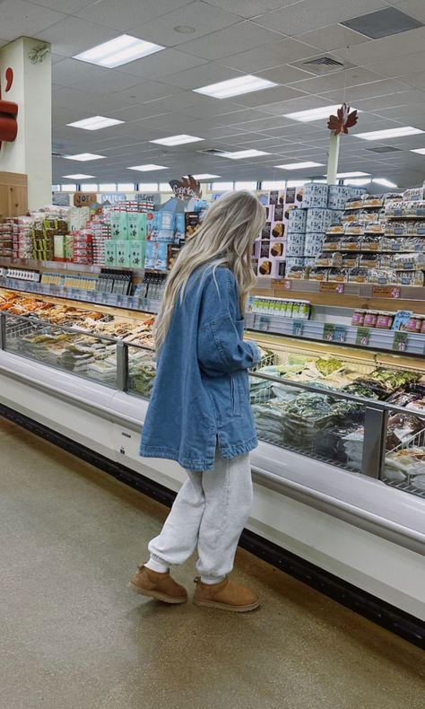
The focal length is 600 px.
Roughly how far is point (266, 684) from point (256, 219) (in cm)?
167

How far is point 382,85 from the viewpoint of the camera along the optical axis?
8164 millimetres

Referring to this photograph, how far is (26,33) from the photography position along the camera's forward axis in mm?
6652

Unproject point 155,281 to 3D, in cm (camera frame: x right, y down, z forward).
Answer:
(-38, -49, 402)

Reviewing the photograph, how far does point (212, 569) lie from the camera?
2.43m

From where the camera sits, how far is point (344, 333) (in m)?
2.75

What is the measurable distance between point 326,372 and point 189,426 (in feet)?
3.57

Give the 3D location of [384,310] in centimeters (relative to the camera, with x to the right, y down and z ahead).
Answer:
(79, -20, 279)

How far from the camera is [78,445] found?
4156 mm

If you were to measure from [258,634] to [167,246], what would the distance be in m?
2.39

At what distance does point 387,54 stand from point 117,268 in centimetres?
473

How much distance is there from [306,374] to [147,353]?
38.3 inches

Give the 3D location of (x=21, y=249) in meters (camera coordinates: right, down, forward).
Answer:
(-1.80, -0.99, 5.69)

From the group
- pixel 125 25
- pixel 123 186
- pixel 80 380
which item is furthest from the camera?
pixel 123 186

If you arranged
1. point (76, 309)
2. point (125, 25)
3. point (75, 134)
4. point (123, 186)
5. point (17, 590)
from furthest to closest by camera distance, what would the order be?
point (123, 186) > point (75, 134) > point (125, 25) > point (76, 309) > point (17, 590)

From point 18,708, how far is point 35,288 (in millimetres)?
3976

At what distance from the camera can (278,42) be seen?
6.72 metres

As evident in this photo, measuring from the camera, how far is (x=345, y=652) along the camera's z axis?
2.27 meters

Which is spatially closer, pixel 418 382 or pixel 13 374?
pixel 418 382

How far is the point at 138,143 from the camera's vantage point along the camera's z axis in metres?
13.2

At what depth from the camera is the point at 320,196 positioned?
353 cm

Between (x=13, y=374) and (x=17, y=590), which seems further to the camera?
(x=13, y=374)

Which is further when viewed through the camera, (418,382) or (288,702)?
(418,382)
